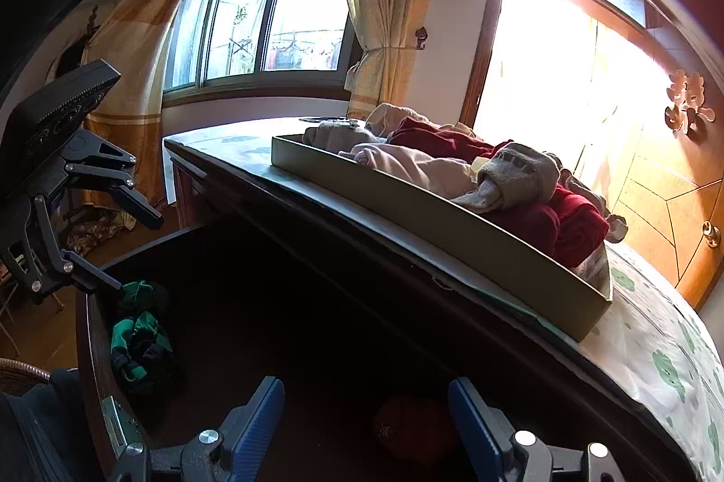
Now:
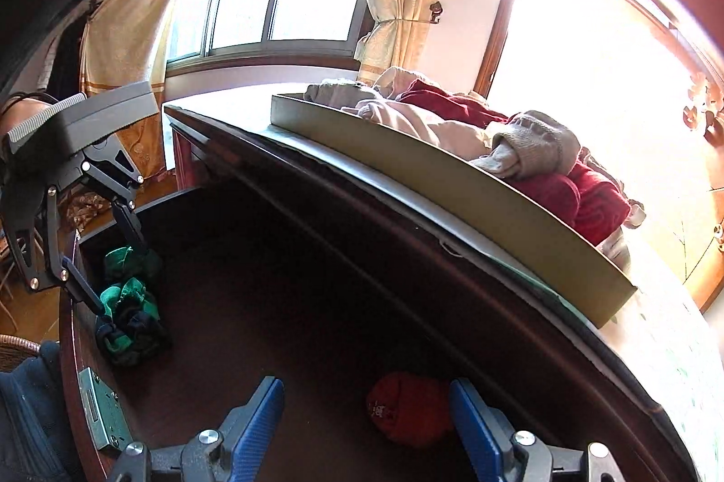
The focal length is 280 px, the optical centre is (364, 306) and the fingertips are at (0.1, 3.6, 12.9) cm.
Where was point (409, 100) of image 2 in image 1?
[400, 140]
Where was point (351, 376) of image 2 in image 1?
[356, 403]
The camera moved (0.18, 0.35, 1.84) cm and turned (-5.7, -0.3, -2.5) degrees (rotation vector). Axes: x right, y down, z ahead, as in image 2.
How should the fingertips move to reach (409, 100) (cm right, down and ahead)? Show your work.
In image 1: (400, 140)
Lens distortion: too large to triangulate
Depth ~ 22.5 cm
Right of the camera ~ 4.5 cm
Down from the camera ~ -21.0 cm
From the fingertips = (right, down, depth) - fingertips = (4.5, -21.0, 22.5) - (0.1, 3.6, 12.9) = (4.4, -24.6, 9.6) cm
Would the fingertips close on that exact spot? no
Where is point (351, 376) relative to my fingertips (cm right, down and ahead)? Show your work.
In image 1: (356, 403)
Lens distortion: small
With the camera's turn undone = (356, 403) rotated by (5.7, 0.3, 2.5) degrees = (354, 372)
Disparity in y = 372 - 376 = -4 px, too small to triangulate
Depth ~ 23.4 cm
Right of the camera = (x - centre x) * depth / focal length = (351 - 364) * 23.4 / 280 = -1.1 cm
Down from the camera = (y - centre y) * depth / focal length = (376 - 306) * 23.4 / 280 = 5.8 cm
From the fingertips = (right, down, depth) - fingertips = (-1.1, 5.8, 23.4) - (0.1, 3.6, 12.9) = (-1.2, 2.2, 10.5) cm
Would the fingertips close on that exact spot? no
